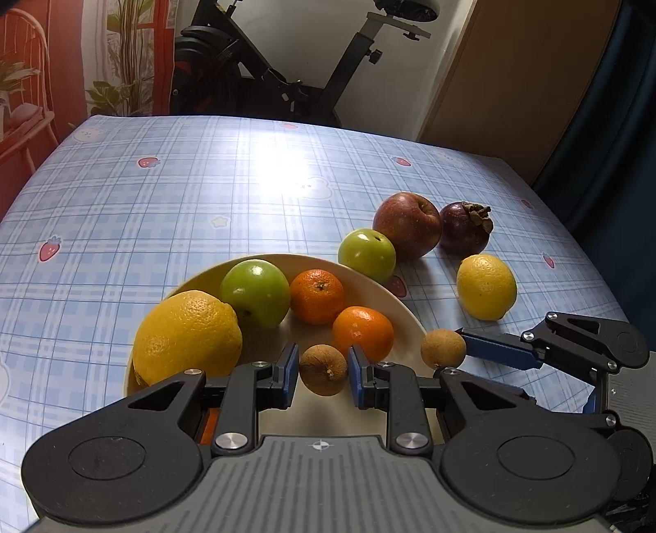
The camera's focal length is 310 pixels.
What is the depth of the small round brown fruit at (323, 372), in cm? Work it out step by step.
Physical size ≈ 2.5 cm
Opposite edges: (323, 344), (323, 396)
Size in the image = 396 - 344 = 52 px
Distance from the camera = focal length × physical size / size in the image = 310 × 2.5 / 52 = 14.9 cm
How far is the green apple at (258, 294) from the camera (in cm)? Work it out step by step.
Physical size ≈ 4.2 cm
Opposite edges: (236, 265), (280, 323)
Size in the image = √((280 - 236)² + (323 - 265)²) = 73 px
Distance from the camera = focal length × physical size / size in the image = 310 × 4.2 / 73 = 17.8 cm
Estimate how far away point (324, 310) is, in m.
0.18
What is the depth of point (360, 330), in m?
0.17
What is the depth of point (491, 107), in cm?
50.3
